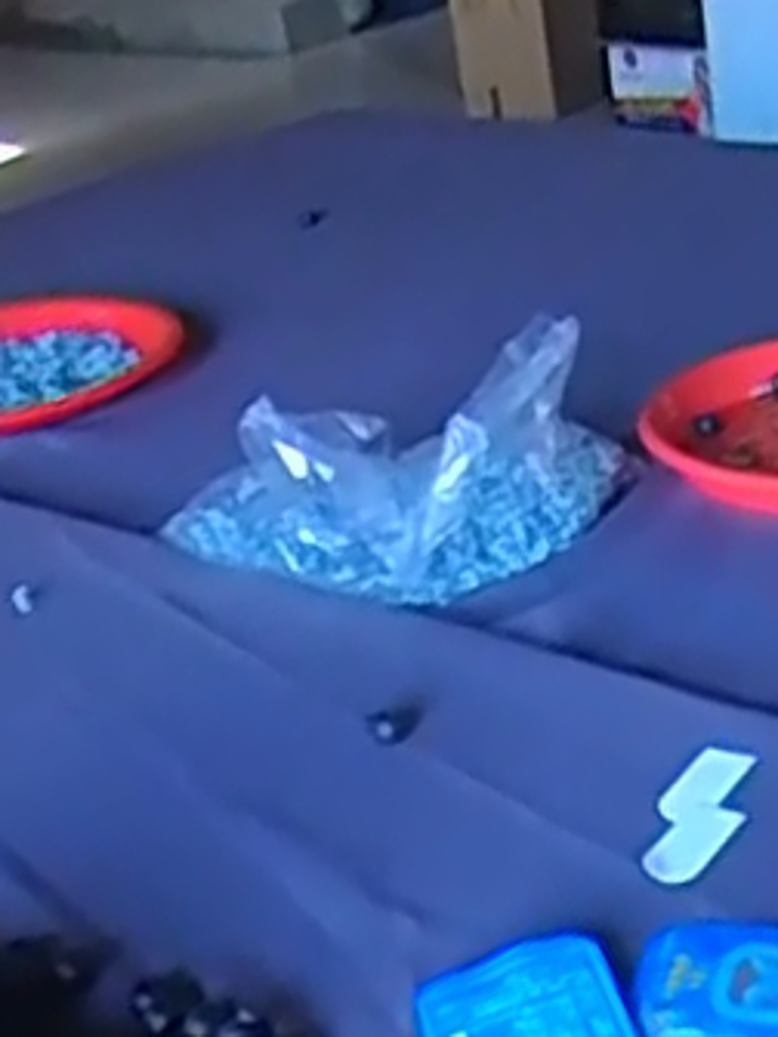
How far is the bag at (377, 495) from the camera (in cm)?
97.1
